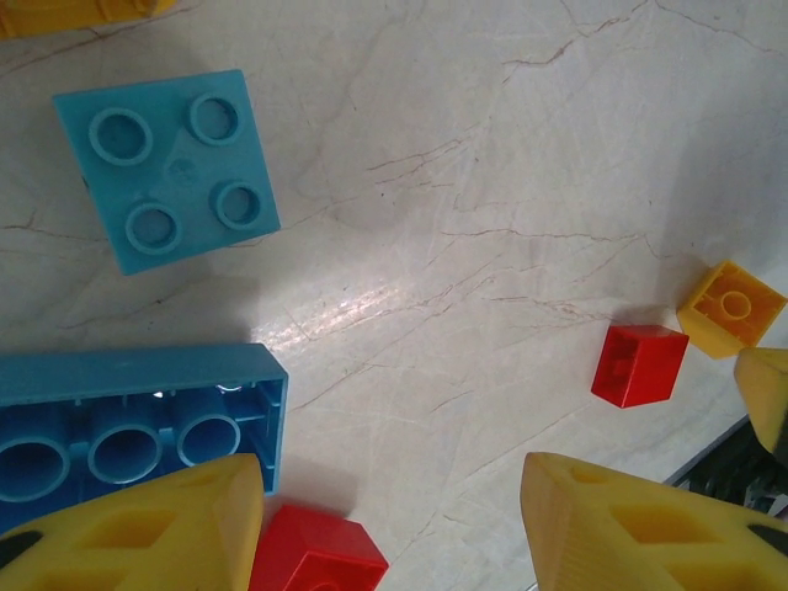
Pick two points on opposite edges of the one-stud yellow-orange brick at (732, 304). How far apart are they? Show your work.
Real size ≈ 4.2 cm
Edges: (700, 349), (754, 276)
Size in pixels = sqrt((754 - 700)^2 + (349 - 276)^2) = 91 px
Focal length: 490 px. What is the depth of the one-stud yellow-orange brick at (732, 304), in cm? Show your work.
Distance from the camera = focal length * real size / size in pixels = 490 * 4.2 / 91 = 22.6 cm
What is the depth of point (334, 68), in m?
0.116
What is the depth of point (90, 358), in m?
0.099
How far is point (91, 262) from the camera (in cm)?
10.2
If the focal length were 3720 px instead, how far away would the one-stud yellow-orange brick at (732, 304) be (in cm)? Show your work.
Distance from the camera = focal length * real size / size in pixels = 3720 * 4.2 / 91 = 171.7 cm
